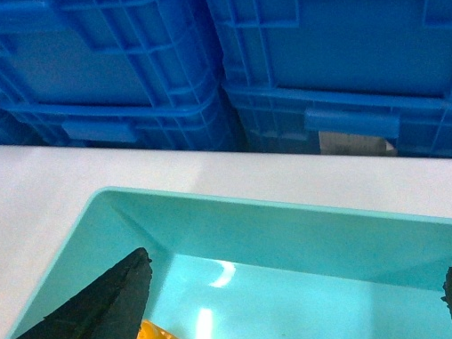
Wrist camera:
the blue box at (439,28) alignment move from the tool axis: right 13.4 centimeters; up 3.2 centimeters
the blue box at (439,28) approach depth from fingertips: 25.1 centimeters
